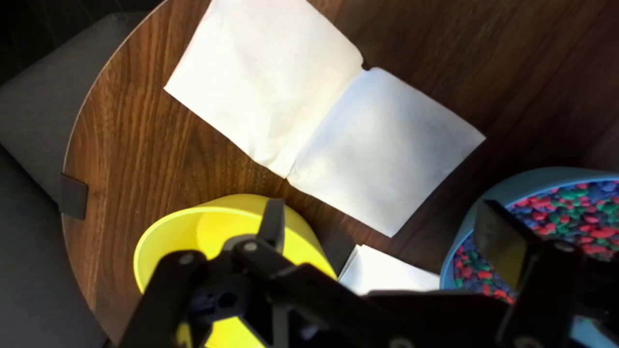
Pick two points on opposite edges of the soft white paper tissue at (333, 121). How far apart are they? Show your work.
Physical span ≈ 21.9 cm
Endpoints: (201, 21), (429, 193)
Apparent span = sqrt((429 - 201)^2 + (193 - 21)^2) = 286 px
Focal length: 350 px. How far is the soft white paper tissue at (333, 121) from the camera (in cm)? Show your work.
Distance = focal length * physical span / apparent span = 350 * 21.9 / 286 = 26.8 cm
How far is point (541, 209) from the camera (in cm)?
23.4
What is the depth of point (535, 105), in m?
0.247
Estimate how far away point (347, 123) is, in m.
0.272
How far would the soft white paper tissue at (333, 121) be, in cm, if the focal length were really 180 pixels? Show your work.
Distance = focal length * physical span / apparent span = 180 * 21.9 / 286 = 13.8 cm
